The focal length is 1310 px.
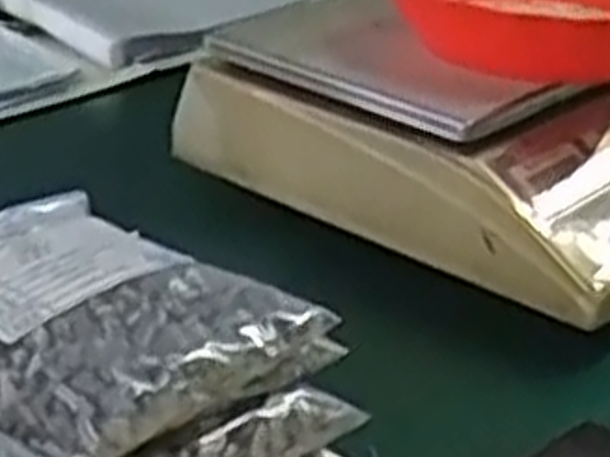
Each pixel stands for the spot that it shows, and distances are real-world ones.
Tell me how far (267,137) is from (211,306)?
0.280 m

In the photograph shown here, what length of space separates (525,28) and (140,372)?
0.347m

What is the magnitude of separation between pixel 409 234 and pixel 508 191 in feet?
0.240

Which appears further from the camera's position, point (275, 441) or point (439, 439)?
point (439, 439)

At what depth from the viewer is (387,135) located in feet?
2.404

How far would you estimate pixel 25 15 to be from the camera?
111.2 centimetres

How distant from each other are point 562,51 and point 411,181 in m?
0.115

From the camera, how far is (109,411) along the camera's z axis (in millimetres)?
480

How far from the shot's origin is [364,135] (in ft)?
2.430

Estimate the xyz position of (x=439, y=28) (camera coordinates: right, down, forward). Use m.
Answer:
(0.079, -0.118, 0.768)

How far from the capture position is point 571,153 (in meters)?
0.747

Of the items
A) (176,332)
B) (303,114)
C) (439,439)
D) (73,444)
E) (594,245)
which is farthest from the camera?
(439,439)

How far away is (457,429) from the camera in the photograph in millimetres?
1242

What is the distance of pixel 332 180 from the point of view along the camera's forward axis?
0.772 metres

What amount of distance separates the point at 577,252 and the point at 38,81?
0.514 meters

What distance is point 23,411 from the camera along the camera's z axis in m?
0.483

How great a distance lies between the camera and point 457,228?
0.719 meters

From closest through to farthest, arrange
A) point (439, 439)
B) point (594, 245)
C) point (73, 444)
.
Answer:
1. point (73, 444)
2. point (594, 245)
3. point (439, 439)

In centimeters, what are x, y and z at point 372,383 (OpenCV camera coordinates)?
(6.4, 14.7, 124.2)

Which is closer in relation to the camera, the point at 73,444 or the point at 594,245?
the point at 73,444

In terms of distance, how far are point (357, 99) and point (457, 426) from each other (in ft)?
1.890

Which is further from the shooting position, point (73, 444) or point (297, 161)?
point (297, 161)

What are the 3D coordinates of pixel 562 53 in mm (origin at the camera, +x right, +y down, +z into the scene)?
(146, -100, 735)
